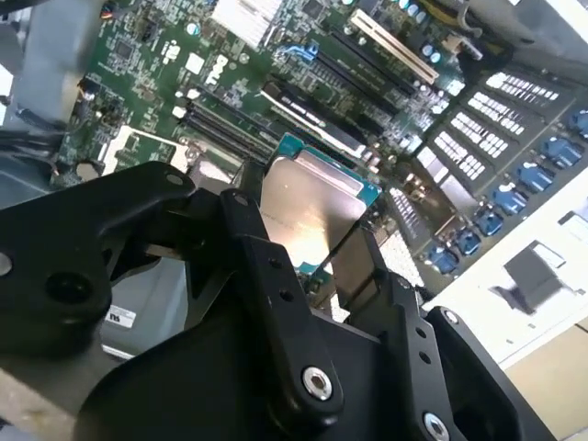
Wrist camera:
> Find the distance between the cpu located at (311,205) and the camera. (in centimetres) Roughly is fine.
approximately 14 centimetres
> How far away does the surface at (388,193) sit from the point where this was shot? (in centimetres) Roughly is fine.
approximately 36 centimetres
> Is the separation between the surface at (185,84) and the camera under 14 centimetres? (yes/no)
no
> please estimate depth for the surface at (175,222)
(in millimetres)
approximately 104 millimetres
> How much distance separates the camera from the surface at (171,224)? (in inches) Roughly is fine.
approximately 4 inches
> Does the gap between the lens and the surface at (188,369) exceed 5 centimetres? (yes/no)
yes
